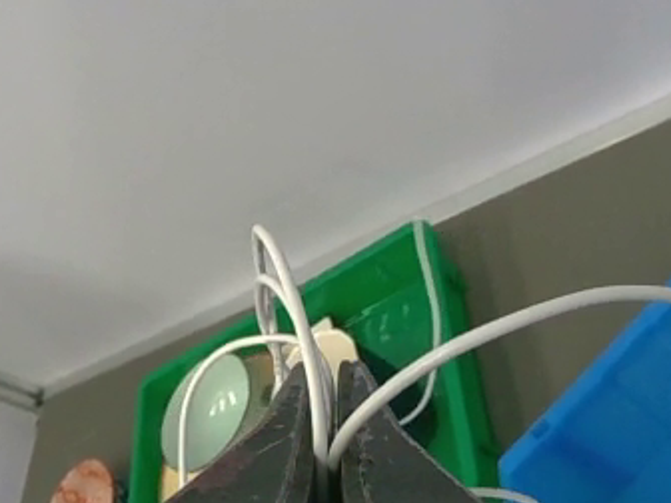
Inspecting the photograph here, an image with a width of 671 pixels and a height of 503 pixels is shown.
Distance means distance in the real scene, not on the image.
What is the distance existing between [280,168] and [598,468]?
1.279ft

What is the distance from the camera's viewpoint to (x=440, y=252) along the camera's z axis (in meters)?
0.63

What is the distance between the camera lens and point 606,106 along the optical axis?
0.64m

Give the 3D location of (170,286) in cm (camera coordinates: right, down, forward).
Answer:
(-18.7, 4.0, 89.5)

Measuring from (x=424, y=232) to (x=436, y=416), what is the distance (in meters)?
0.15

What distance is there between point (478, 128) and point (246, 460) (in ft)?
1.98

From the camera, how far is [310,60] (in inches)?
24.33

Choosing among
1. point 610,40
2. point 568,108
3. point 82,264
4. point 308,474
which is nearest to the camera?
point 308,474

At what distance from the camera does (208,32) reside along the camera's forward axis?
598mm

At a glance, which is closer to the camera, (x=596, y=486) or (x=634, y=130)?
(x=596, y=486)

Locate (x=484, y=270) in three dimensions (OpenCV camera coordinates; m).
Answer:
(0.126, 0.016, 0.661)

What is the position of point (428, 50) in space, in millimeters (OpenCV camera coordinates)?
(72, -154, 604)

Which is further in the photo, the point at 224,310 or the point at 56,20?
the point at 224,310

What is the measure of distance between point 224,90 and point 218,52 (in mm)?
40

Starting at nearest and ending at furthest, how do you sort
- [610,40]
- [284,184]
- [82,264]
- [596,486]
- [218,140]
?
[596,486] → [610,40] → [218,140] → [284,184] → [82,264]

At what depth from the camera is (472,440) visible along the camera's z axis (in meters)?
0.52

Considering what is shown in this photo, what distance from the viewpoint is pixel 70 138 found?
699mm

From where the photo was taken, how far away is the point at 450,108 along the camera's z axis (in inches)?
25.73

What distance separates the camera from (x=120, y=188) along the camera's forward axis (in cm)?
75.4

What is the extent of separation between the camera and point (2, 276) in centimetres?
88.7

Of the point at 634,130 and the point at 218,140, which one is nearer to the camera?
the point at 634,130

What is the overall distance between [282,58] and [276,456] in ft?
1.81

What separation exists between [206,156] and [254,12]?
6.59 inches
